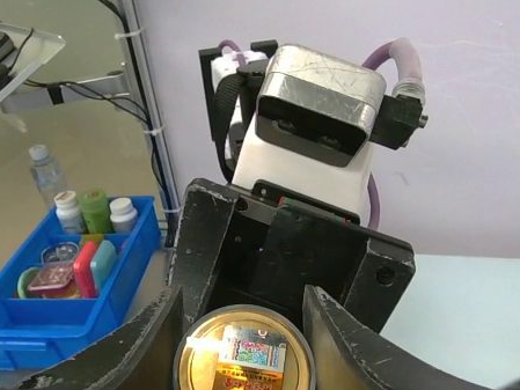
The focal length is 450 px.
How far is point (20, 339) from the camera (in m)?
0.60
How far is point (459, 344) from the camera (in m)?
0.62
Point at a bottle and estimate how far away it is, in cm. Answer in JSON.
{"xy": [46, 170], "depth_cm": 87.3}
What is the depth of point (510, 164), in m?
0.71
